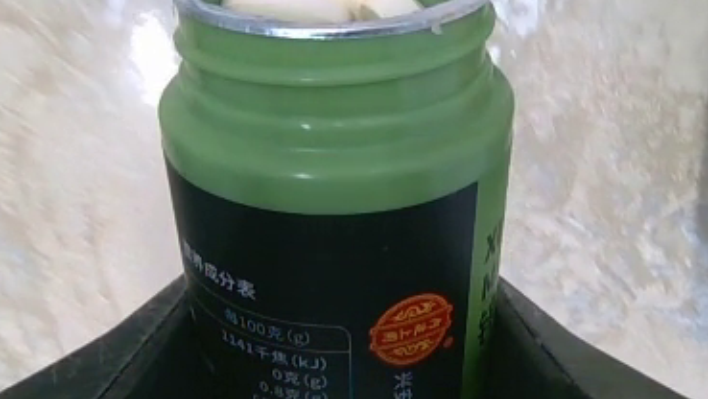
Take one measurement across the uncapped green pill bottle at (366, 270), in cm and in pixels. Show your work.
Physical size ~ 4.5 cm
Opposite edges: (184, 268), (497, 273)
Size in pixels = sqrt((497 - 184)**2 + (273 - 268)**2) = 313 px
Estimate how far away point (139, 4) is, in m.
0.217
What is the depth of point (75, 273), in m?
0.267
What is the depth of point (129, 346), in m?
0.103
